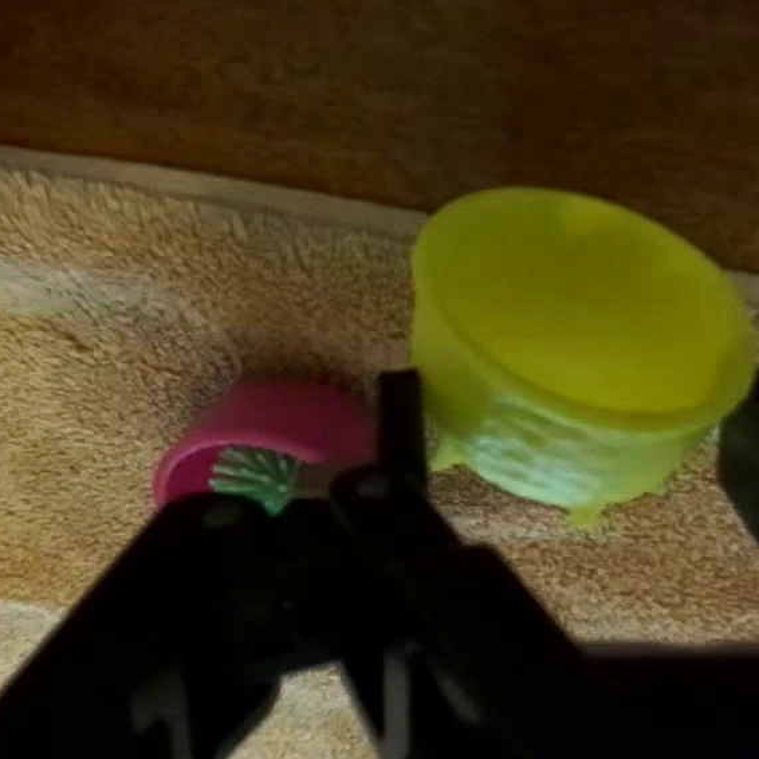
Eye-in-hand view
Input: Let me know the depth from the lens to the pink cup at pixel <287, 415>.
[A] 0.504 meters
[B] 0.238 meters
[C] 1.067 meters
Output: [B]
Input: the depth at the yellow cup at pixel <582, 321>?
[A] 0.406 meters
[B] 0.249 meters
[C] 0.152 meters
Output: [C]
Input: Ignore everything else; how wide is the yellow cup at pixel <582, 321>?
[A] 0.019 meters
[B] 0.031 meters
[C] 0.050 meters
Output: [C]
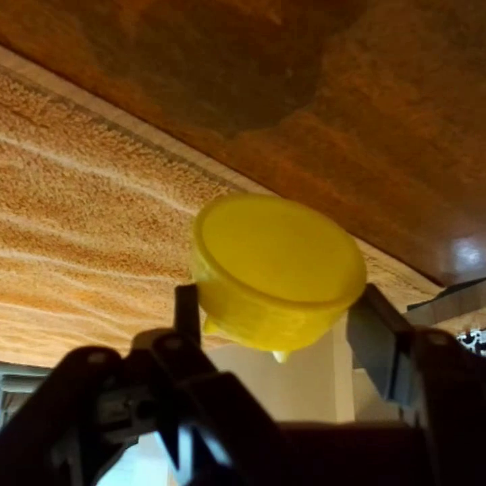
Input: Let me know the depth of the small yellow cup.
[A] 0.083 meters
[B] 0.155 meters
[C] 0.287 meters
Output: [B]
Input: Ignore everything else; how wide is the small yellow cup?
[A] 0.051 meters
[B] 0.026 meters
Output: [A]
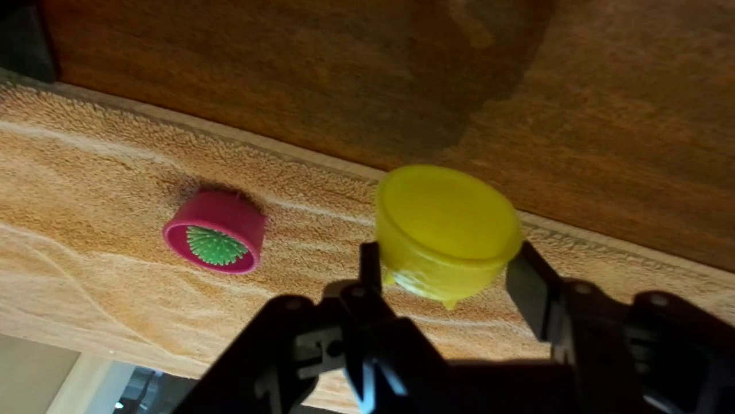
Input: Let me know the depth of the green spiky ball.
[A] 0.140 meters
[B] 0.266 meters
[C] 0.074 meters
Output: [B]
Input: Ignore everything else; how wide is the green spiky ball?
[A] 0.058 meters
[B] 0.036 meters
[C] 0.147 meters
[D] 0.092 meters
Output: [B]
